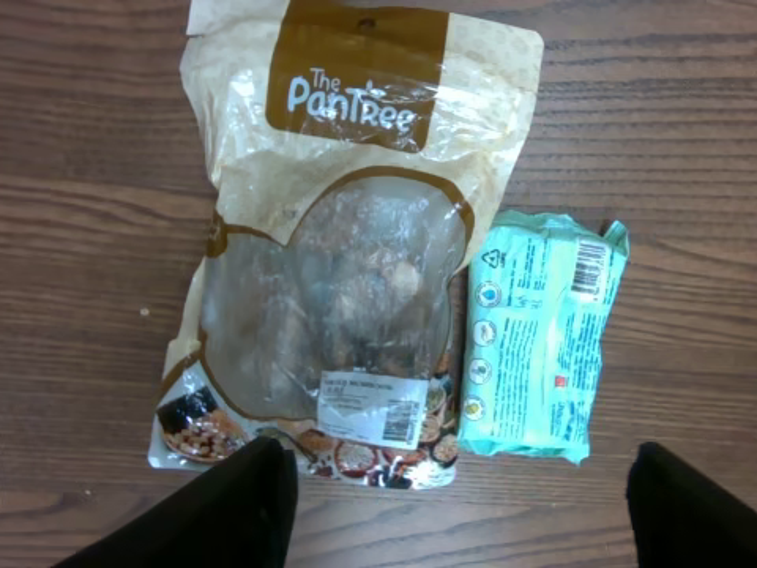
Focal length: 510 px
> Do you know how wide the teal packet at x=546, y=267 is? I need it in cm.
roughly 6.6 centimetres
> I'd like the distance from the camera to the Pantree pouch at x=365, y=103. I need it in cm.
The Pantree pouch at x=365, y=103 sits about 21.7 centimetres away.
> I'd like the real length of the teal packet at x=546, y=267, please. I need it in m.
About 0.122 metres.
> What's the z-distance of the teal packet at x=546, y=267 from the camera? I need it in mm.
Somewhere near 248 millimetres.
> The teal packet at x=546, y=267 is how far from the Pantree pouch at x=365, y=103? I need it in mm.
The distance is about 112 millimetres.
